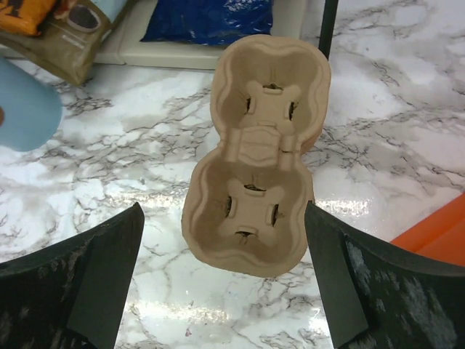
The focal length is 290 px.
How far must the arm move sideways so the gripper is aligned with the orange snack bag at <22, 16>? Left: 9.7 inches
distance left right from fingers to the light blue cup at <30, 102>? Left: 9.6 inches
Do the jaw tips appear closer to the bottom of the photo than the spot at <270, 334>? No
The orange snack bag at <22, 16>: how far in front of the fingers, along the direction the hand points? 11.2 inches
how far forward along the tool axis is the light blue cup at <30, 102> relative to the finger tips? 8.4 inches
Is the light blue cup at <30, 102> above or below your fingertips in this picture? Above
